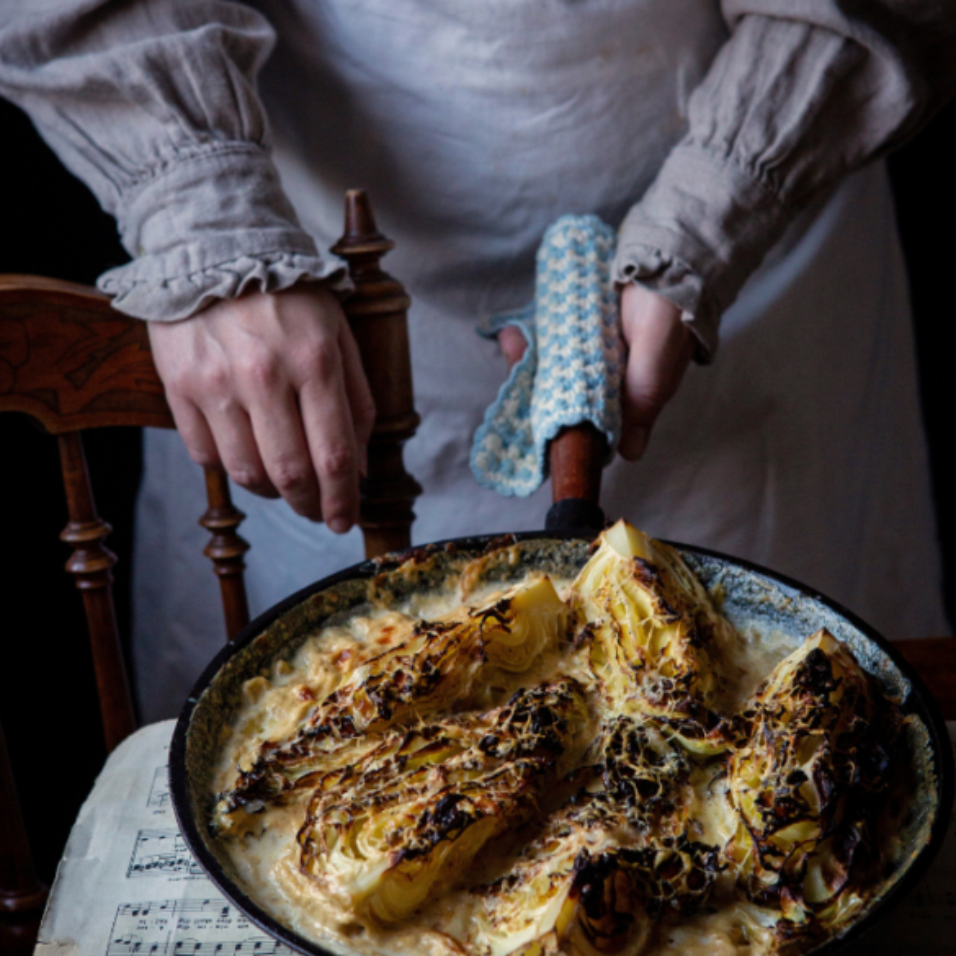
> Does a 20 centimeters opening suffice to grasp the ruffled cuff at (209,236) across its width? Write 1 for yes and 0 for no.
1
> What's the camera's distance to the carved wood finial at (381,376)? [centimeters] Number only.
72
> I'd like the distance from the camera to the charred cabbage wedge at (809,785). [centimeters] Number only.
50
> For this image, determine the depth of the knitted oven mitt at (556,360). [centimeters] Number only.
70
